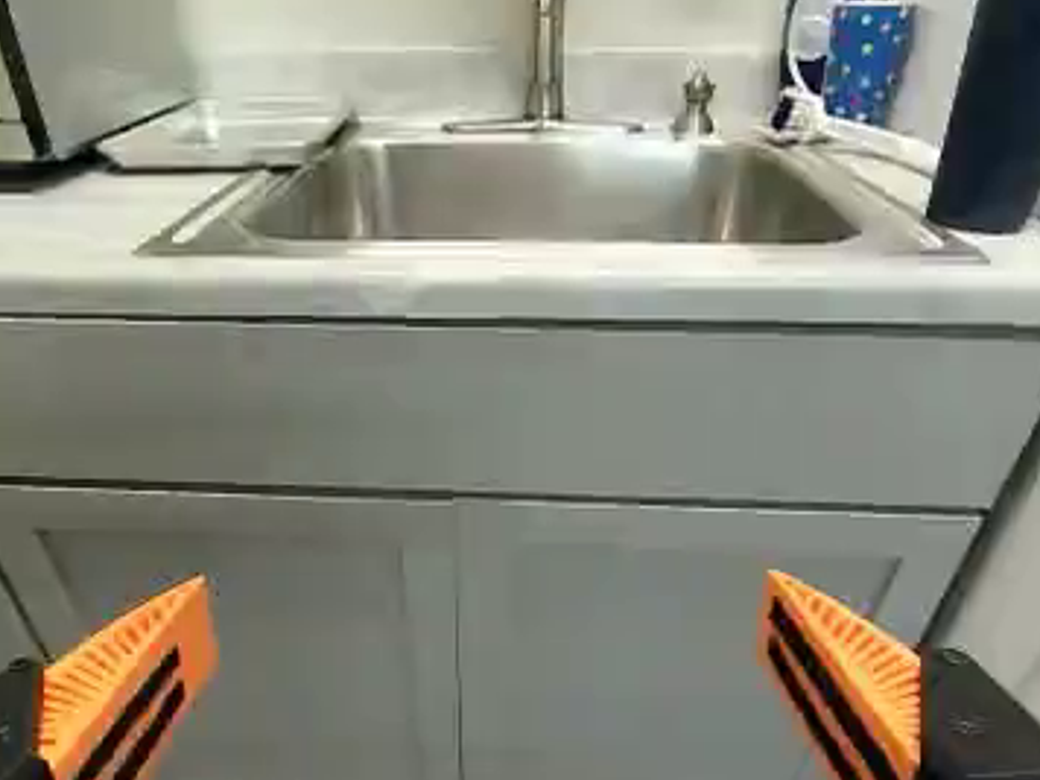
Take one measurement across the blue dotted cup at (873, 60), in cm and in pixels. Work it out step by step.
Physical size ≈ 8.5 cm
Endpoints: (830, 53), (905, 66)
Apparent size = √((905 − 830)² + (66 − 53)²) = 76 px
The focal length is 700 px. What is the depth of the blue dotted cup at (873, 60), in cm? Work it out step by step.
Depth = focal length × physical size ÷ apparent size = 700 × 8.5 ÷ 76 = 78.3 cm
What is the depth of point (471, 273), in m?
0.502
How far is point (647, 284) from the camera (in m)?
0.496
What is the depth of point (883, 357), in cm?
51.5
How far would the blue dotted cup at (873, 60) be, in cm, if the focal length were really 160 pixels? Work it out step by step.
Depth = focal length × physical size ÷ apparent size = 160 × 8.5 ÷ 76 = 17.9 cm
